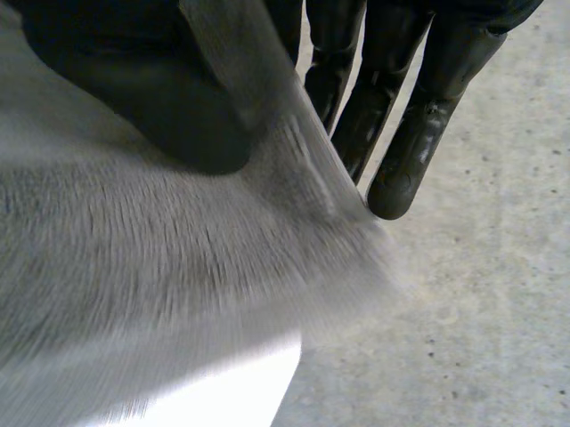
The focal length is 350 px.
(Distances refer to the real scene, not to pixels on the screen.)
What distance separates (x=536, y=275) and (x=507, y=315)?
0.233 feet

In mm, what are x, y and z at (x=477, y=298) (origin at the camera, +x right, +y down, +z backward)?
(289, 130, -513)

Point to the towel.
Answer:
(152,268)

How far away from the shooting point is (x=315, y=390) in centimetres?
62.8

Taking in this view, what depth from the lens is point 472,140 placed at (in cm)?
48.1

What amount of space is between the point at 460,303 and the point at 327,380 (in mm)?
264

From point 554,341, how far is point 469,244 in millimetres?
178

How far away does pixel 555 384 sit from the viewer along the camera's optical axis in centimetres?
49.9

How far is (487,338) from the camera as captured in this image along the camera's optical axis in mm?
518

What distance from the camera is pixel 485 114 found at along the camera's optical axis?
470 millimetres

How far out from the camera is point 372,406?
1.956 ft

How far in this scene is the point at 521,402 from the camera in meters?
0.517

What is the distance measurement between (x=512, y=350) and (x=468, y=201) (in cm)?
23.2

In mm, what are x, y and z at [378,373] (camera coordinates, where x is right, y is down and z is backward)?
(161, 272, -583)

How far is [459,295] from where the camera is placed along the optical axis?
521mm
